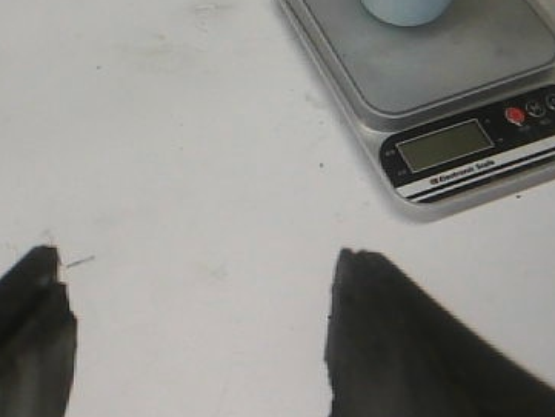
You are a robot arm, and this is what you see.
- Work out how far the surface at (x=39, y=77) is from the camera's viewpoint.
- about 19.0in
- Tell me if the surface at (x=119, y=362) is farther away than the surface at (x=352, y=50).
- no
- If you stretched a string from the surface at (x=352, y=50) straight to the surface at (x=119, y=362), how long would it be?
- about 9.1in
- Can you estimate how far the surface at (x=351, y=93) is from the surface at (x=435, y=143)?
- about 2.3in
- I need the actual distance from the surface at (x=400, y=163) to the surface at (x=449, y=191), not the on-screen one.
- about 1.2in
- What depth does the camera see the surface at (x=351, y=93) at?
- about 18.1in
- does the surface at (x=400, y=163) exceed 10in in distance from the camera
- yes
